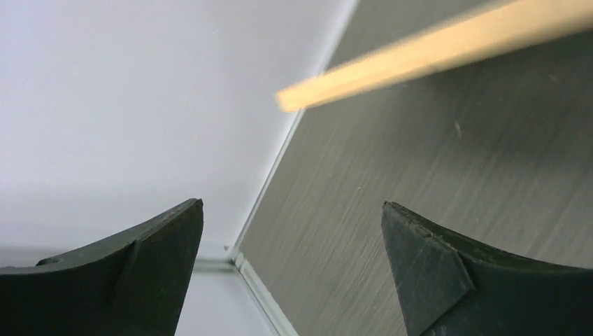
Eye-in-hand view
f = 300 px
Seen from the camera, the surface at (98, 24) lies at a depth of 446 mm.
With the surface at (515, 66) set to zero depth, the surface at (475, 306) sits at -317 mm.
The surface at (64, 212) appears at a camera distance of 523 mm.
